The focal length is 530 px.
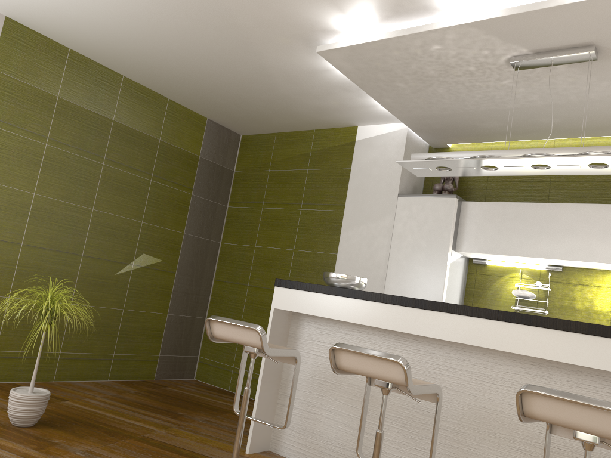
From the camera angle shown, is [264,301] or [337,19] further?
[264,301]

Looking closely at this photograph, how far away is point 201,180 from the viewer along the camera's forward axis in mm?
5615

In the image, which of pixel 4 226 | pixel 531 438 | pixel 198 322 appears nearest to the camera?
pixel 531 438

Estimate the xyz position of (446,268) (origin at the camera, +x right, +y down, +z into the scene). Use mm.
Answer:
(1140, 316, 4273)

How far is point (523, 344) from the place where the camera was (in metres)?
2.55

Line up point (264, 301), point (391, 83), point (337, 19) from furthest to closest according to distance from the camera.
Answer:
point (264, 301) > point (391, 83) > point (337, 19)

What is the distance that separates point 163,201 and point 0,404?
2326 millimetres

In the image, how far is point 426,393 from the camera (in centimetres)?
236

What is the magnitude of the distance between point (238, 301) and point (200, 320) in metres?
0.52

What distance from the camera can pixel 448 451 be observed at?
9.35ft

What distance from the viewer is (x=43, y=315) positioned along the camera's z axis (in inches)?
120

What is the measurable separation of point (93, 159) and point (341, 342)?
2.77 metres

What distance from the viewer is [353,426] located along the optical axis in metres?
3.21

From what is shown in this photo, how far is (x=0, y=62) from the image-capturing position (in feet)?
13.1

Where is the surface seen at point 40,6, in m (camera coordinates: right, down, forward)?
(-1.89, -1.58, 3.77)

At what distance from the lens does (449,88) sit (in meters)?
3.76

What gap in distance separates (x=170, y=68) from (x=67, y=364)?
2.67 meters

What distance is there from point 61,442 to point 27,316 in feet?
5.25

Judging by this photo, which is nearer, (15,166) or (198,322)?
(15,166)

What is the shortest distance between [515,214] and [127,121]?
3.48 meters

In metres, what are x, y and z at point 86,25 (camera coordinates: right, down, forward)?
(-1.64, -1.52, 3.95)

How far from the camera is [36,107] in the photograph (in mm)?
4226

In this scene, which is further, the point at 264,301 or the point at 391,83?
the point at 264,301
